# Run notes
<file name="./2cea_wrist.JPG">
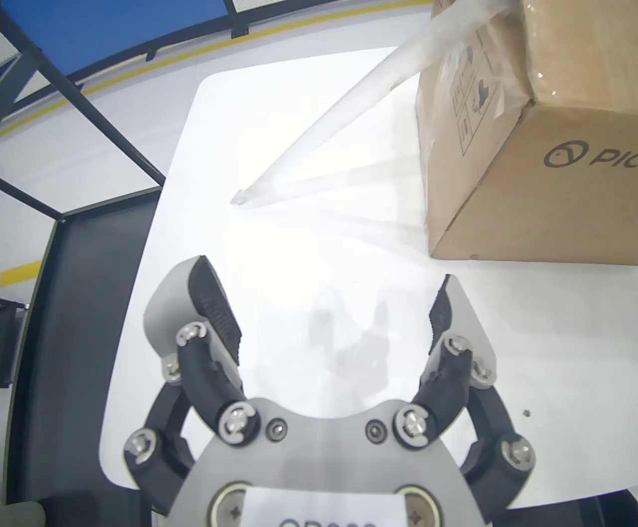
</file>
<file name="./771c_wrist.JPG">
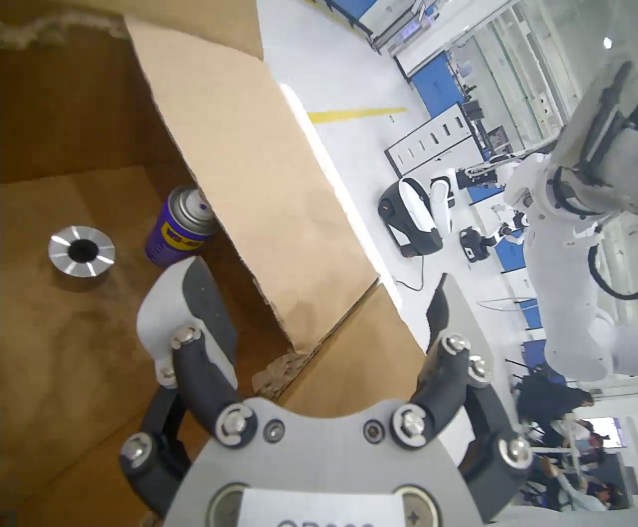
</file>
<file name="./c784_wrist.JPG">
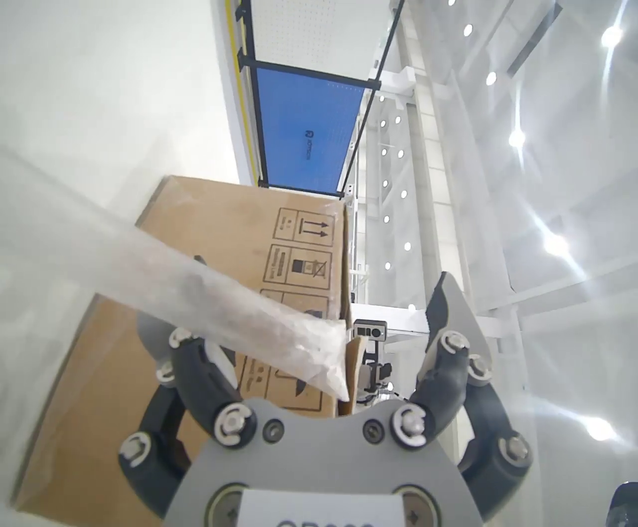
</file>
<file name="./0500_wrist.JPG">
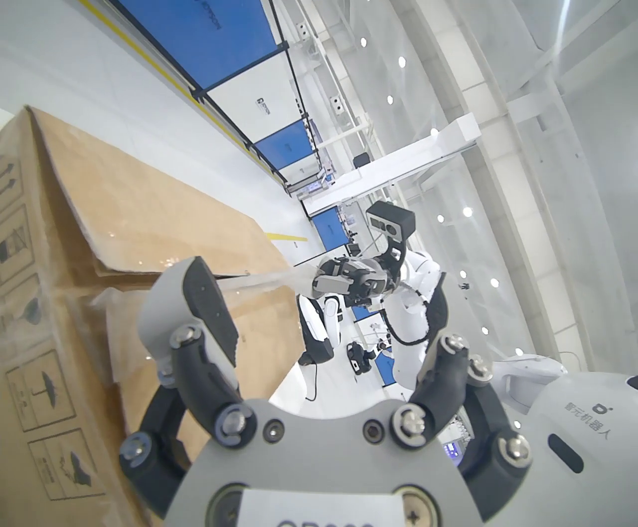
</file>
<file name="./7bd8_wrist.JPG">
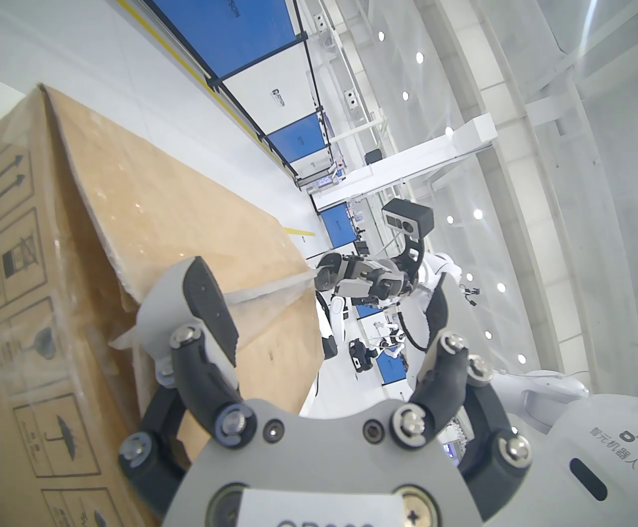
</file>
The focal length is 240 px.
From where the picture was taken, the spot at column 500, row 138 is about 426.3 centimeters away.
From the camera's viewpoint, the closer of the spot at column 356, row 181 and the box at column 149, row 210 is the box at column 149, row 210.
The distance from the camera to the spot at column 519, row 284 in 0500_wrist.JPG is 493.0 centimeters.
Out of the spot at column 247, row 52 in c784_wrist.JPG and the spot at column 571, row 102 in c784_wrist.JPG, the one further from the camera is the spot at column 571, row 102 in c784_wrist.JPG.
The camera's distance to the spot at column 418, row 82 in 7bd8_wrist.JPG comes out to 508.6 centimeters.
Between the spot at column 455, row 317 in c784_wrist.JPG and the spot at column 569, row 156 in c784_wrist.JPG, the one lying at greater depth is the spot at column 569, row 156 in c784_wrist.JPG.
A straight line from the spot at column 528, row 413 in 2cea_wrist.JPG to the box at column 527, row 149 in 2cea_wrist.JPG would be 20.7 centimeters long.
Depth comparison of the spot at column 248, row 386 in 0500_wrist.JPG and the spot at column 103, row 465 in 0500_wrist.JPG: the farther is the spot at column 248, row 386 in 0500_wrist.JPG.
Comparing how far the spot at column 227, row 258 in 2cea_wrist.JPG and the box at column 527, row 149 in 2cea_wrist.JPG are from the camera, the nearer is the box at column 527, row 149 in 2cea_wrist.JPG.
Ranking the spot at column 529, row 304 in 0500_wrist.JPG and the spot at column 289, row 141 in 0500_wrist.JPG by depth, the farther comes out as the spot at column 529, row 304 in 0500_wrist.JPG.
